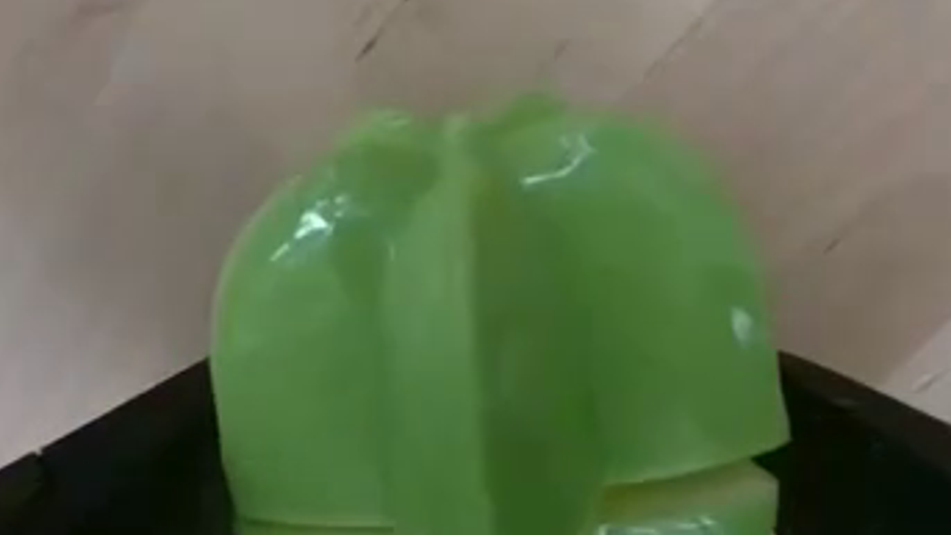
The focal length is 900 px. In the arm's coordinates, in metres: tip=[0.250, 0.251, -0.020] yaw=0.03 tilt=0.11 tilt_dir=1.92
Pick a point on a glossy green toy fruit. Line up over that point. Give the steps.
Glossy green toy fruit: pixel (492, 408)
Going straight down, the gripper lands at: (512, 393)
Offset right in the picture ≈ -0.004 m
Offset up in the picture ≈ 0.015 m
Picture right, in the arm's axes = (cos(yaw), sin(yaw)) = (cos(0.03), sin(0.03)) = (1.000, 0.030)
Picture up, in the arm's axes = (-sin(yaw), cos(yaw)) = (-0.030, 1.000)
Move = offset right × picture right + offset up × picture up = -0.004 × (1.000, 0.030) + 0.015 × (-0.030, 1.000) = (-0.004, 0.015) m
Goal = tip + move = (0.250, 0.251) + (-0.004, 0.015) = (0.246, 0.266) m
Length of the move = √((-0.004)² + 0.015²) = 0.016 m
Already lined up (within 0.02 m)? 0.016 < 0.02, so yes
